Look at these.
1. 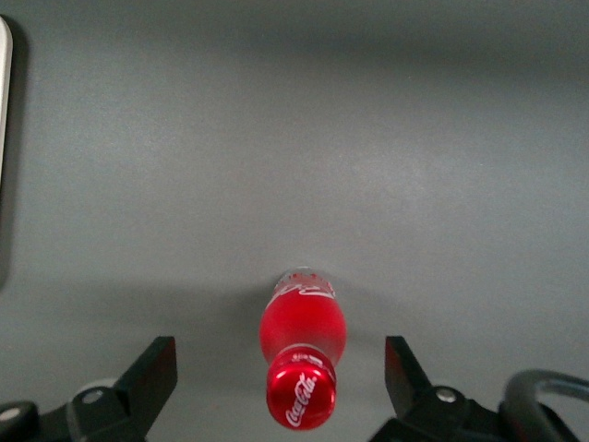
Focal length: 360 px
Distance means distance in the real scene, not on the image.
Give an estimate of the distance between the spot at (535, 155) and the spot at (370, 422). Around 28.0 centimetres
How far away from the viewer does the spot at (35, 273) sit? Around 32.0 centimetres
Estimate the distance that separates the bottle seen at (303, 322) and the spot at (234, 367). Around 17.3 centimetres
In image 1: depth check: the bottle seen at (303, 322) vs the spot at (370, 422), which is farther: The spot at (370, 422)
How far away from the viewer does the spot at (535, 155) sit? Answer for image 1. Around 31.2 centimetres
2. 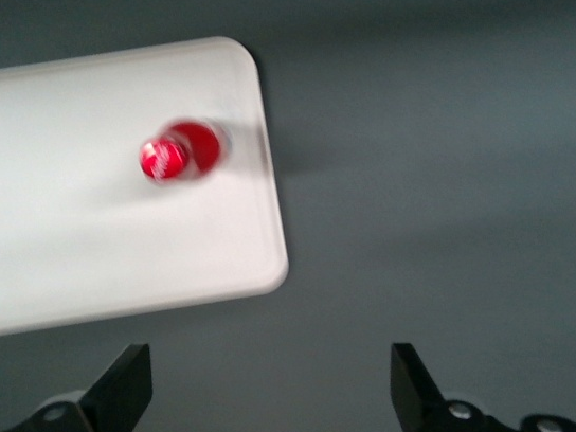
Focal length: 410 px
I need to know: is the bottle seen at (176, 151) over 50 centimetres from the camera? No
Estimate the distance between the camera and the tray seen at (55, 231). Around 43.4 centimetres
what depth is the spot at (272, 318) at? Around 47.1 centimetres
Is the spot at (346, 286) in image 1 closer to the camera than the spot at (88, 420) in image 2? No
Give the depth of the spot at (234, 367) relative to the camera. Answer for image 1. Around 31.6 centimetres
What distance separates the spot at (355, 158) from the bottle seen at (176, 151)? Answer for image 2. Around 23.0 centimetres
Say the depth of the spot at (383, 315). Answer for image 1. Around 31.4 centimetres
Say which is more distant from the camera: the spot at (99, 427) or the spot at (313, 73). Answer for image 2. The spot at (313, 73)
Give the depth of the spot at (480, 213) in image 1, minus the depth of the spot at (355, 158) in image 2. -12.3 centimetres
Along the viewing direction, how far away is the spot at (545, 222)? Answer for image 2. Around 46.5 centimetres
